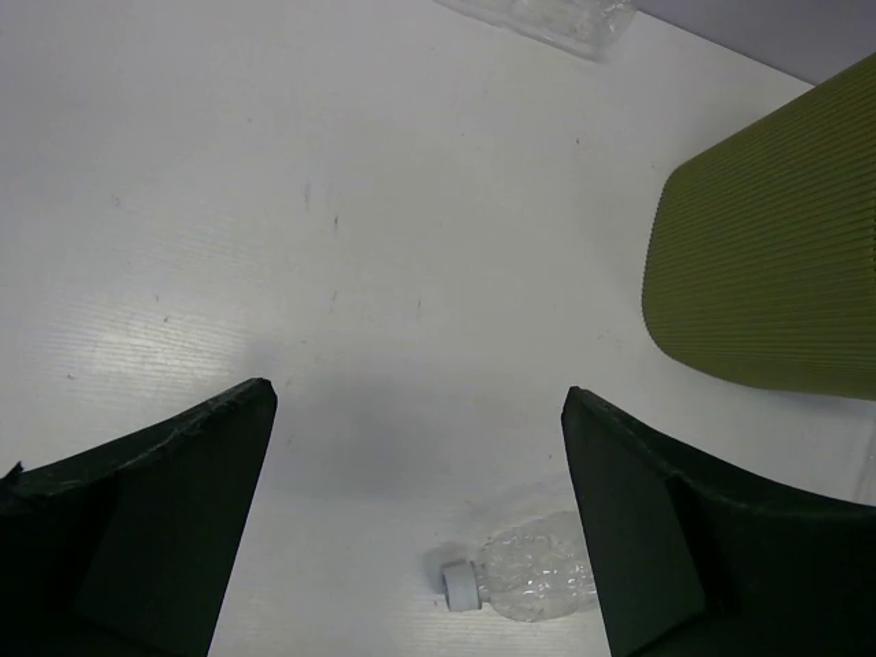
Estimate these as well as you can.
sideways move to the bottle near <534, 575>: 8.0 cm to the right
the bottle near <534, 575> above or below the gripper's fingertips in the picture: below
